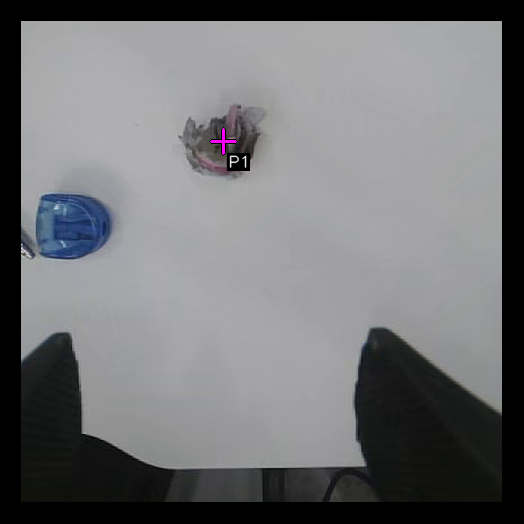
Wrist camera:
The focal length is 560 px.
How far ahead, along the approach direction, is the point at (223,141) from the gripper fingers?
about 17.8 centimetres
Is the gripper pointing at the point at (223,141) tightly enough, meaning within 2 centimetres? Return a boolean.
true
